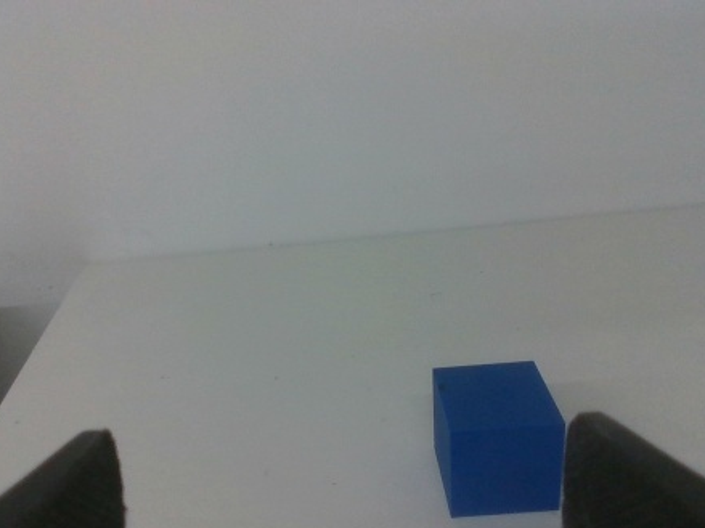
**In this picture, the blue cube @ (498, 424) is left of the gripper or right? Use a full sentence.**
Compared with the jaws, the blue cube @ (498, 424) is off to the right.

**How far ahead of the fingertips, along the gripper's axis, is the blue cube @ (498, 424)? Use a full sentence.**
The forward distance from the fingertips along the tool axis to the blue cube @ (498, 424) is 7.2 inches.

